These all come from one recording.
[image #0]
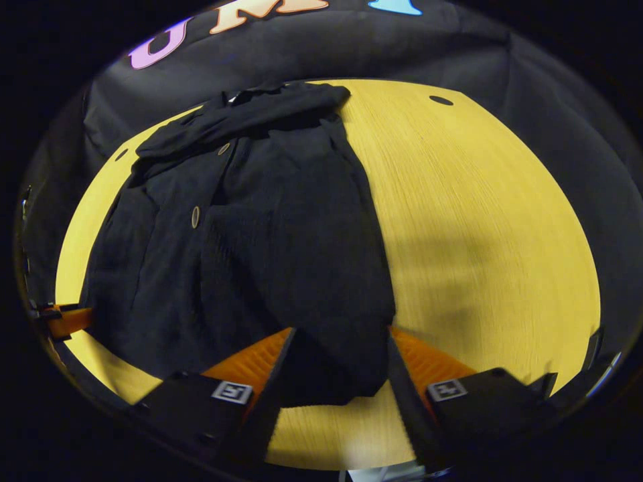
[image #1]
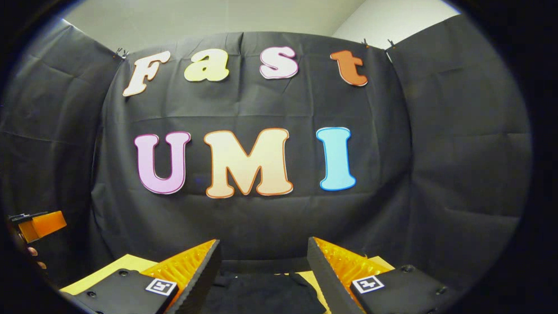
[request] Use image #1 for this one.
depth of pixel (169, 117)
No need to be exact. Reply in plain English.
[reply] Along the camera's viewing axis, pixel (169, 117) is 71cm out.
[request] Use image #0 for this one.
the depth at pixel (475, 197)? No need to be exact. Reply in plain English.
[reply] The depth of pixel (475, 197) is 19cm.
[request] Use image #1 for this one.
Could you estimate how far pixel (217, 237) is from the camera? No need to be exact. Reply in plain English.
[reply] From the look of it, pixel (217, 237) is 67cm from the camera.
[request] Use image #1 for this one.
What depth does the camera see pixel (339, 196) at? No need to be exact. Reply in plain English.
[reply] From the look of it, pixel (339, 196) is 74cm from the camera.
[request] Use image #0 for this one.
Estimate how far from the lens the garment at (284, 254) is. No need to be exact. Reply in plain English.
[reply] The estimated depth of the garment at (284, 254) from the camera is 17cm.
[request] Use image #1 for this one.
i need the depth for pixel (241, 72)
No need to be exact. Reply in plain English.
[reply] The estimated depth of pixel (241, 72) from the camera is 81cm.
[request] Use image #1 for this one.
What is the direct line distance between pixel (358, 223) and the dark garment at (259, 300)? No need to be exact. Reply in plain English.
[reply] Pixel (358, 223) and the dark garment at (259, 300) sit about 57cm from each other.
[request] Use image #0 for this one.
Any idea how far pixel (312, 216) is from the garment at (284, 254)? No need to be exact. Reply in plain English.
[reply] Pixel (312, 216) and the garment at (284, 254) sit about 4cm from each other.
